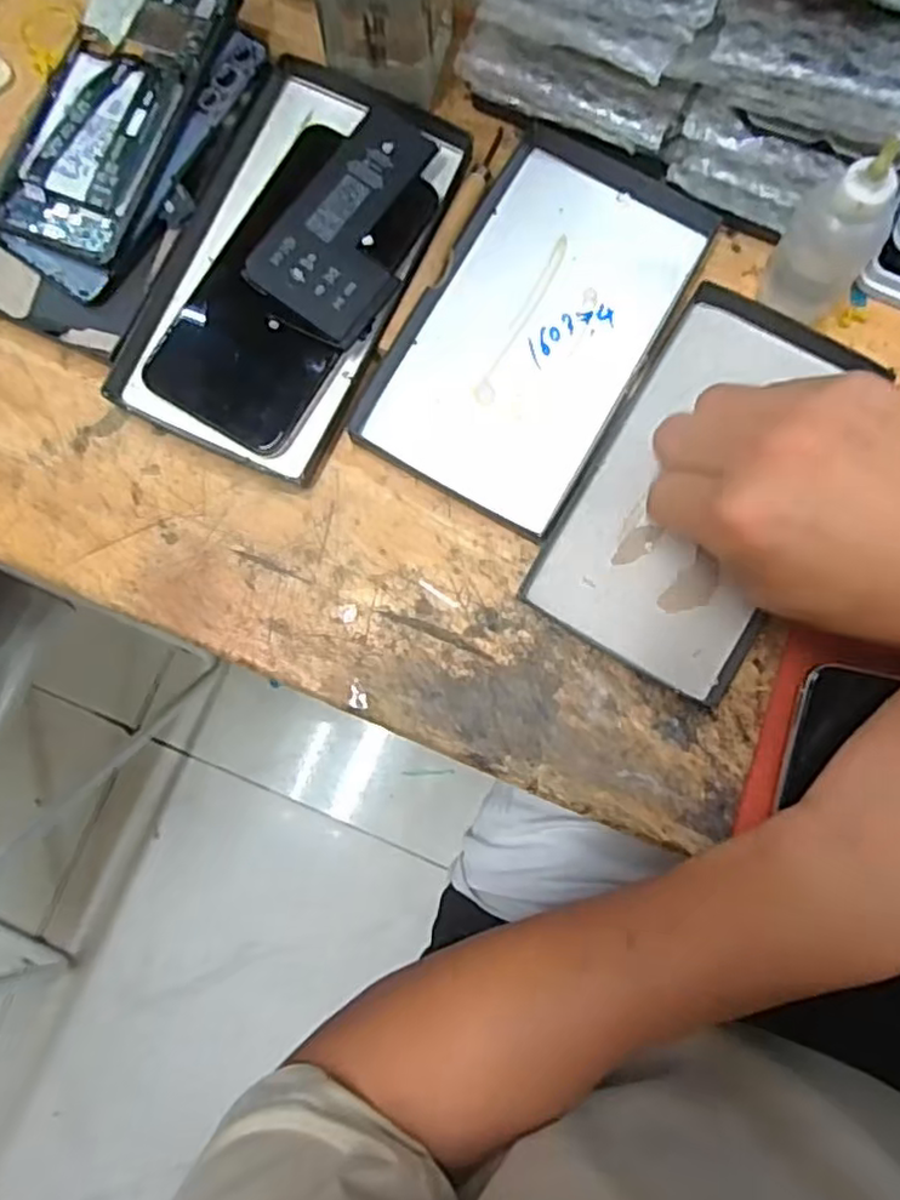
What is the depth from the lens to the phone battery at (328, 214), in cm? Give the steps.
Edge pixels: (427, 137), (289, 312)
Actual size across the view: about 10.7 cm
Size in pixels = sqrt((427 - 289)^2 + (312 - 137)^2) = 223 px
Focal length: about 760 px
Distance = focal length * actual size / size in pixels = 760 * 10.7 / 223 = 36.5 cm
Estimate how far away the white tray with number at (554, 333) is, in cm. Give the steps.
Edge pixels: (625, 165), (442, 489)
Actual size across the view: about 17.5 cm
Size in pixels = sqrt((625 - 442)^2 + (489 - 165)^2) = 372 px
Distance = focal length * actual size / size in pixels = 760 * 17.5 / 372 = 35.8 cm
